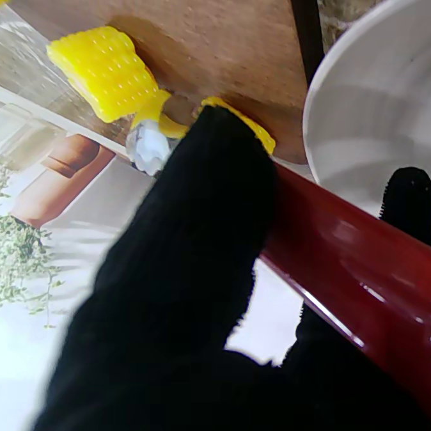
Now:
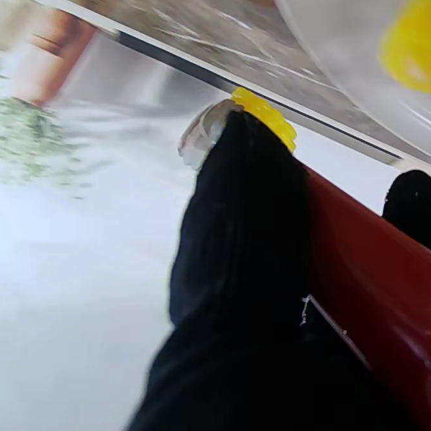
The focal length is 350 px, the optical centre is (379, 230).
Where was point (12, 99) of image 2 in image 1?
[8, 217]
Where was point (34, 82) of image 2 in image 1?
[36, 201]
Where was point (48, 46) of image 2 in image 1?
[60, 167]
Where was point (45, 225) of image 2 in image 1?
[3, 357]
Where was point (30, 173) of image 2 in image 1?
[3, 297]
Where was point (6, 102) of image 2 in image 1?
[1, 221]
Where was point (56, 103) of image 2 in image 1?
[53, 223]
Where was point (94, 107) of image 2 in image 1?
[92, 229]
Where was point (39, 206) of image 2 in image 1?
[2, 335]
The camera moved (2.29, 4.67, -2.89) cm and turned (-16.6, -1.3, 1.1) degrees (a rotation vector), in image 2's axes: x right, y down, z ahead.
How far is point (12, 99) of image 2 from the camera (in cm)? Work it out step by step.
Same point in image 1: (8, 217)
Lens distortion: too large to triangulate
Depth by eye ≈ 53.4 cm
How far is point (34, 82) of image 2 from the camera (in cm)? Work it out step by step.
Same point in image 1: (36, 201)
Lens distortion: too large to triangulate
Depth by eye ≈ 53.6 cm
